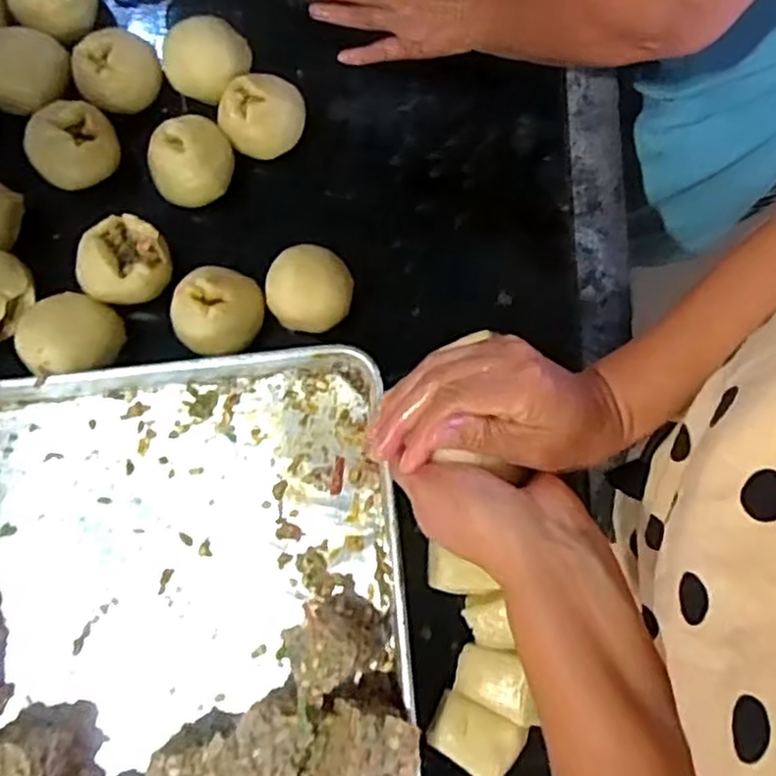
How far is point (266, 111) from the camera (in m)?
0.600
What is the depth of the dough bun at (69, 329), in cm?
57.5
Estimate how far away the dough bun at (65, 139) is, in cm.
61.6
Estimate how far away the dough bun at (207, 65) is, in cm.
64.2
